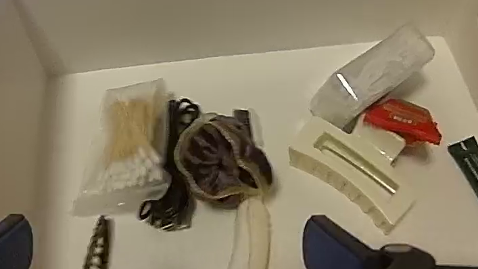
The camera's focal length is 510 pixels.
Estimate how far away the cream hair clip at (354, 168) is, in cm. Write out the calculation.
Actual span ≈ 4.6 cm
Opposite edges: (339, 190), (382, 131)
Span in pixels = √((382 - 339)² + (190 - 131)²) = 73 px
Distance = focal length × actual span / span in pixels = 510 × 4.6 / 73 = 32.1 cm
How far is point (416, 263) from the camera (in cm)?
8.8
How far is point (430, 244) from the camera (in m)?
0.283
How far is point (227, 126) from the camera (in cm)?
29.1
